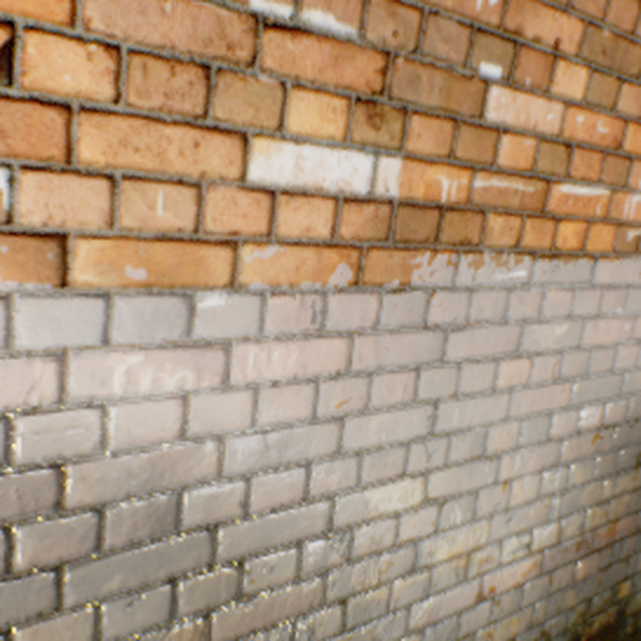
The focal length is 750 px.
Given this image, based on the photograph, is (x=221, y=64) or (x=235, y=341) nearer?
(x=221, y=64)

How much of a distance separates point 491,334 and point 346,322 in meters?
0.52

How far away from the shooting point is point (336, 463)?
1.64m

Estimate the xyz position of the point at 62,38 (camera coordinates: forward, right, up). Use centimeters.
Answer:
(108, -36, 39)

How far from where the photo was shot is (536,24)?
1.75 metres

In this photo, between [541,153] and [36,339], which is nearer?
[36,339]

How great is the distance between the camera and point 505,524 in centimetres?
215

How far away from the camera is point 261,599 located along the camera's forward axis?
156 cm

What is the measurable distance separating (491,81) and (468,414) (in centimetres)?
80

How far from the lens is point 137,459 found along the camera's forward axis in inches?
51.1

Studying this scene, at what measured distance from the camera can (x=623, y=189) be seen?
2.19 metres

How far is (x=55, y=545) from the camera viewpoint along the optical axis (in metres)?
1.22

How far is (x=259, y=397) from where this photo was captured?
4.77ft

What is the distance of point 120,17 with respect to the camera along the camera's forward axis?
3.71ft

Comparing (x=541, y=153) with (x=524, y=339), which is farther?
(x=524, y=339)

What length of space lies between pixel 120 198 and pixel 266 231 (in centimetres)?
29

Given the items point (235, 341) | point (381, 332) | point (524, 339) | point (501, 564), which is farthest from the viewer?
point (501, 564)

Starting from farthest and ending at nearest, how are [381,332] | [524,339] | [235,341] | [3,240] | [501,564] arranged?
1. [501,564]
2. [524,339]
3. [381,332]
4. [235,341]
5. [3,240]

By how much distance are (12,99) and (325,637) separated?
131 cm

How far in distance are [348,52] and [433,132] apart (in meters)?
0.29

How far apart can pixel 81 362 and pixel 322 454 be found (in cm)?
60

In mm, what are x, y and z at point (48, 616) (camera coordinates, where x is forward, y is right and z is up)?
(1237, -463, -506)

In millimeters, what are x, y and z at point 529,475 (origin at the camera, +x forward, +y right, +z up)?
(2186, 612, -462)
